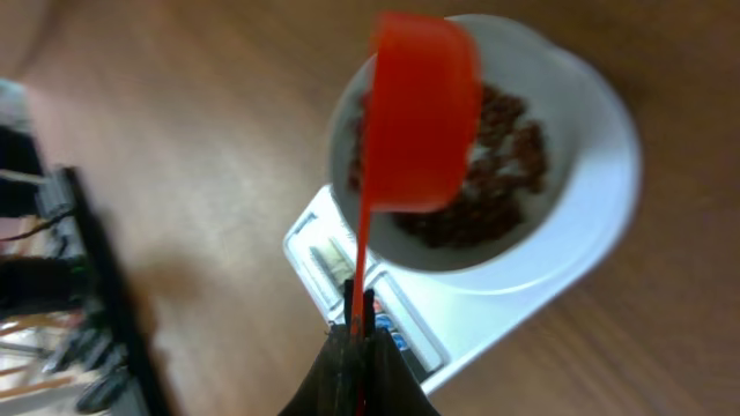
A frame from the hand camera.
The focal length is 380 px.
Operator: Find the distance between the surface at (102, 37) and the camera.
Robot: around 56.4 centimetres
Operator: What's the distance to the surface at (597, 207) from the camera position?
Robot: around 17.7 centimetres
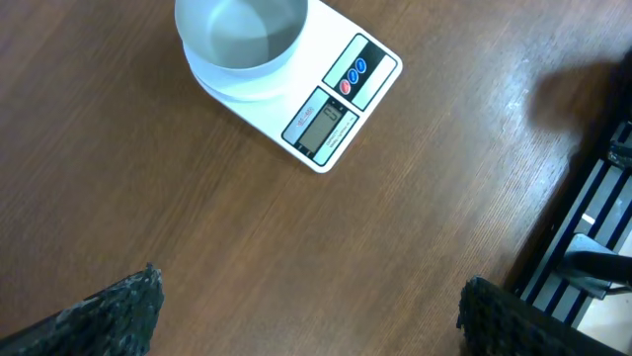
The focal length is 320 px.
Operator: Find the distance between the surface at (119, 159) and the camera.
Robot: around 36.1 centimetres
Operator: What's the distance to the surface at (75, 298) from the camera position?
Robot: around 34.6 centimetres
